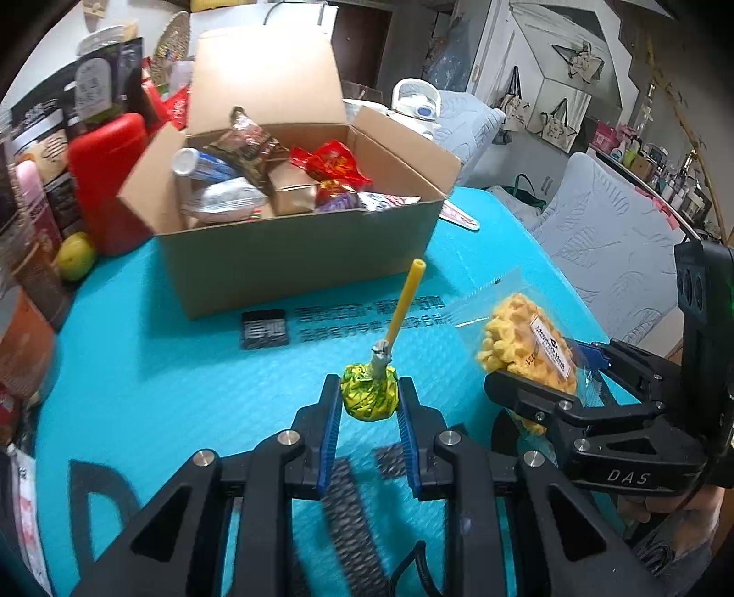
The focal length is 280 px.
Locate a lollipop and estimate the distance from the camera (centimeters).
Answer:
(370,391), 10.5 centimeters

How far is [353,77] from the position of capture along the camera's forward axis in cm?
276.3

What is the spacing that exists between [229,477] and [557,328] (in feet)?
0.641

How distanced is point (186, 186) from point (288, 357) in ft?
0.638

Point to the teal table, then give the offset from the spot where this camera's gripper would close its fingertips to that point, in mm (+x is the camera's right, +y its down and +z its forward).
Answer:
(161,368), offset (-154, 9, 38)

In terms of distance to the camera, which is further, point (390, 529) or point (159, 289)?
point (159, 289)

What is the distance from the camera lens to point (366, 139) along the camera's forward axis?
1.053 feet

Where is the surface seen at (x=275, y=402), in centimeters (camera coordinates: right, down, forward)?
(-6.0, 6.1, 17.4)

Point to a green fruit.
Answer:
[76, 255]

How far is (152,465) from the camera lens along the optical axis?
0.122 metres

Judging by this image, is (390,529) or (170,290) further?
(170,290)

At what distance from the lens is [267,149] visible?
28.1 cm

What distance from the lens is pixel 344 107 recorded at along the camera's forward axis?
338 mm

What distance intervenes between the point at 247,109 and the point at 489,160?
81.23 inches

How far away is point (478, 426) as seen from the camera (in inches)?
7.27

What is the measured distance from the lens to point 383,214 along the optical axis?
0.200 metres

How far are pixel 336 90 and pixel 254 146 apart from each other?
175 millimetres

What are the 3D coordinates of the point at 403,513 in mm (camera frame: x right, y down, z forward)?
(23, 123, 138)

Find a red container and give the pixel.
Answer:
(108, 184)

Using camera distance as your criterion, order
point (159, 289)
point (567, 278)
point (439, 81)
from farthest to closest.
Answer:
1. point (439, 81)
2. point (567, 278)
3. point (159, 289)

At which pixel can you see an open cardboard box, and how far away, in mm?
(298, 257), 202 mm

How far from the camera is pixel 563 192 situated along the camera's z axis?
52.6cm
